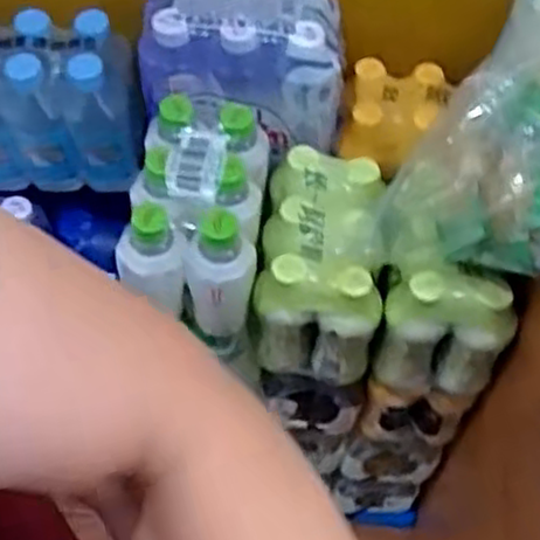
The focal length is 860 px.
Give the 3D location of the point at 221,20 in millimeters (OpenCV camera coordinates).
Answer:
(-41, -213, 727)

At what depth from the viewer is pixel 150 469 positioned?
277 mm

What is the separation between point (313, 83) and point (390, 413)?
1.245 ft

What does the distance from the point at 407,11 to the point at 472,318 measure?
35.6cm

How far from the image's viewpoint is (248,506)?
0.28m

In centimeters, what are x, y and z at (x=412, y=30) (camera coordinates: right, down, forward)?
(15.0, -25.3, 89.7)

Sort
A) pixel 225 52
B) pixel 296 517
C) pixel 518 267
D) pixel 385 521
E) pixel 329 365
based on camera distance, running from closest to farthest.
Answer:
pixel 296 517 < pixel 518 267 < pixel 225 52 < pixel 329 365 < pixel 385 521

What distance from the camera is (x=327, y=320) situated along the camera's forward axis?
2.442 feet

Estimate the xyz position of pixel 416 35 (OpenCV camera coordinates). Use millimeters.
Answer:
(155, -248, 899)

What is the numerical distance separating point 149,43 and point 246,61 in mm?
84

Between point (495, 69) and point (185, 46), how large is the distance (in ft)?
0.85

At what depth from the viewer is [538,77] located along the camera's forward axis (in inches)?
25.57

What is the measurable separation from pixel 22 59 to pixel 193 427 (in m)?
0.59

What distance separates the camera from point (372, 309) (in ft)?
2.40

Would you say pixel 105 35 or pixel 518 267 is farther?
pixel 105 35

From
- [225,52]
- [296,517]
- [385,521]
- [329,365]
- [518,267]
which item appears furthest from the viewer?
[385,521]

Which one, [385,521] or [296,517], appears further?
[385,521]

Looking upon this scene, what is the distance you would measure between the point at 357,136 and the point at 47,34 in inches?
12.13

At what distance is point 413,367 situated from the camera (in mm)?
802

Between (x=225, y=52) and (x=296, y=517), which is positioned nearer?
(x=296, y=517)

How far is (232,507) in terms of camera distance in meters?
0.28

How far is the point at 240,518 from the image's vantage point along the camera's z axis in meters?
0.28

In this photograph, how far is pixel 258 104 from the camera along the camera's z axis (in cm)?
77.3
